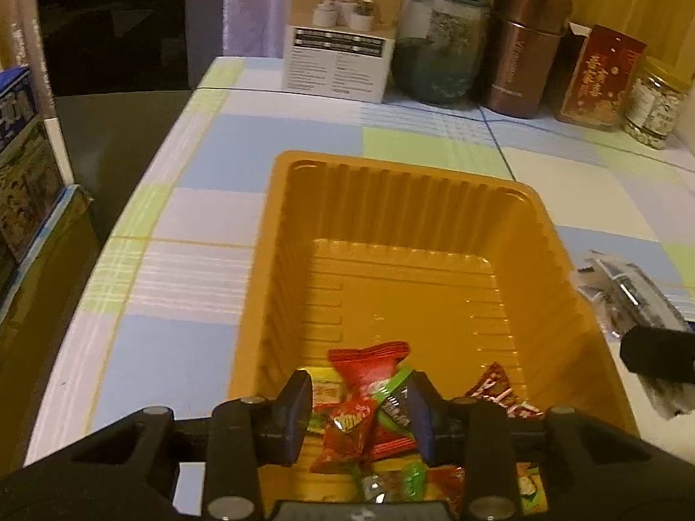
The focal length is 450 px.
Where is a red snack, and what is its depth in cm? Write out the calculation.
Pixel: (348, 427)
Edge pixels: (324, 429), (366, 443)
Size in pixels = √((366 - 324)² + (443 - 429)²) = 44 px
Actual size ≈ 2.4 cm
Distance from the camera = focal length · actual size / size in pixels = 450 · 2.4 / 44 = 24.5 cm
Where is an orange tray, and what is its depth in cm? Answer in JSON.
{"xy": [455, 265], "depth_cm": 36.3}
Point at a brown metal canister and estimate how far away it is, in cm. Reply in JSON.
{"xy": [531, 14], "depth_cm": 49.2}
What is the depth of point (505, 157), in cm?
50.8
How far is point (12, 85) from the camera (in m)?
0.519
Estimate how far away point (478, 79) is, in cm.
59.0
